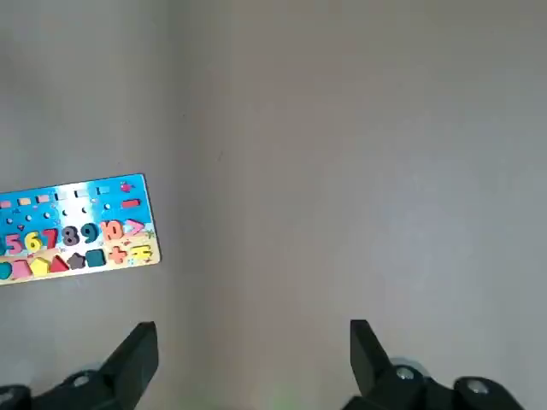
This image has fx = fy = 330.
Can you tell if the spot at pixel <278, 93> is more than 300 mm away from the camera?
Yes.
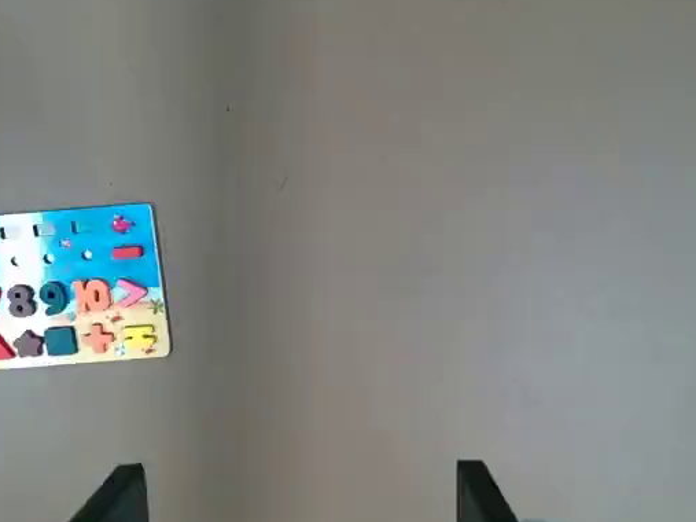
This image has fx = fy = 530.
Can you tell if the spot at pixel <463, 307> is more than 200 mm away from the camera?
Yes.
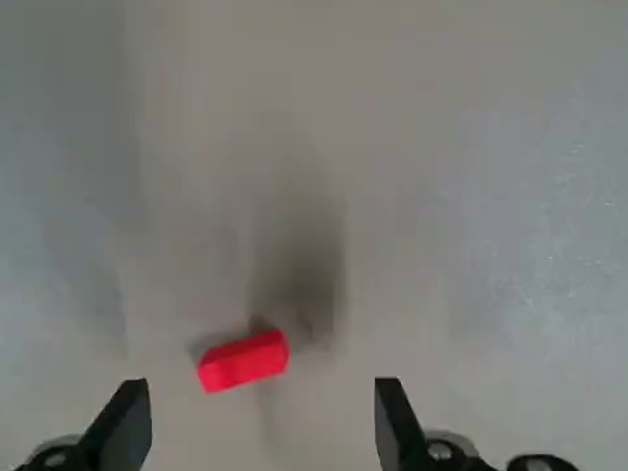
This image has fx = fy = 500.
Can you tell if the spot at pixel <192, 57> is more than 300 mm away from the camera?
No.
